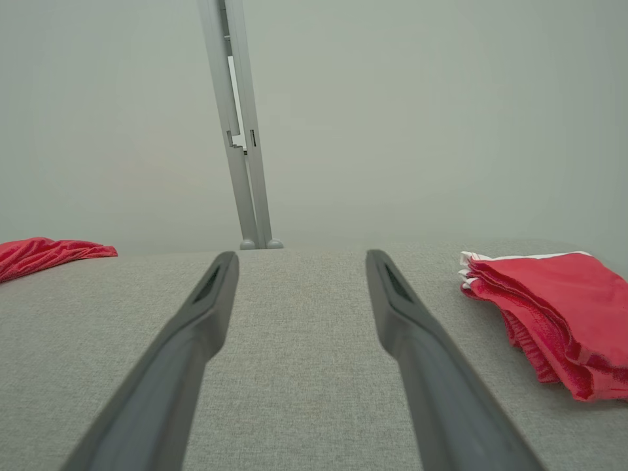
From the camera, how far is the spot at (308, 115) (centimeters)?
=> 66.7 centimeters
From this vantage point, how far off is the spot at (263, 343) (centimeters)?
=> 29.4 centimeters
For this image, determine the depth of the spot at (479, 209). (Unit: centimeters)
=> 75.1 centimeters
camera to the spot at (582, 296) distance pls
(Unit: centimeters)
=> 27.9 centimeters
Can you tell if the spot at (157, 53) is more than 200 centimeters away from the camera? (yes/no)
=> no
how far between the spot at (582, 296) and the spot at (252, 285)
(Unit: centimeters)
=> 31.6 centimeters
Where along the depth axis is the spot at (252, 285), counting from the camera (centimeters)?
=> 38.3 centimeters
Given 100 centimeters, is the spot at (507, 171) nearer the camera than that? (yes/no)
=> yes
